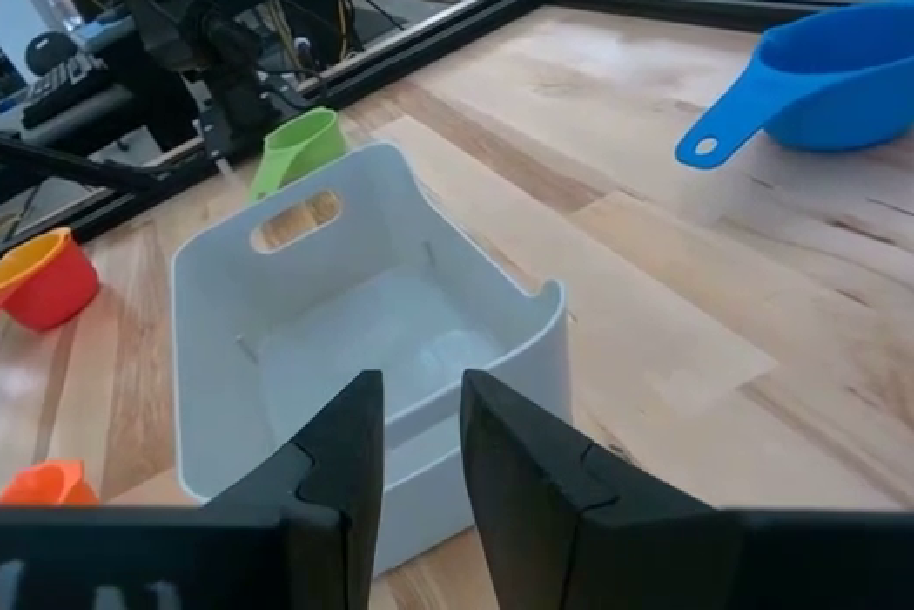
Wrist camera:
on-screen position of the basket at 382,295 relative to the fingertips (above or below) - above
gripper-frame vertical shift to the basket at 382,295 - down: 6.3 centimetres
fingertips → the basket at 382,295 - 24.0 centimetres
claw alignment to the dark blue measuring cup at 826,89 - right: 20.3 centimetres / up: 5.7 centimetres
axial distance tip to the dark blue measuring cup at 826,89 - 18.8 centimetres
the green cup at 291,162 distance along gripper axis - 39.8 centimetres
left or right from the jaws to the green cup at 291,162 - left
